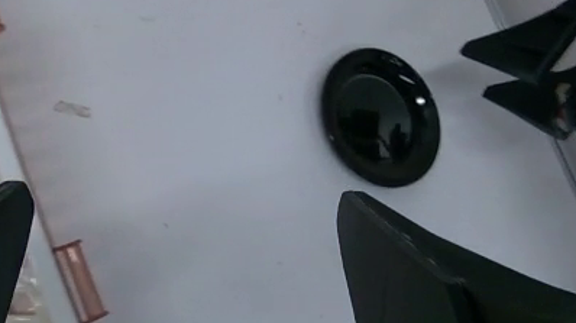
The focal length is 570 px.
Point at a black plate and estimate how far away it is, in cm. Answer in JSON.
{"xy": [375, 103], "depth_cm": 60.2}
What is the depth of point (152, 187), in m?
0.493
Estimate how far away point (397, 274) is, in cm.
10.3
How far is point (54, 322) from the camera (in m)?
0.281
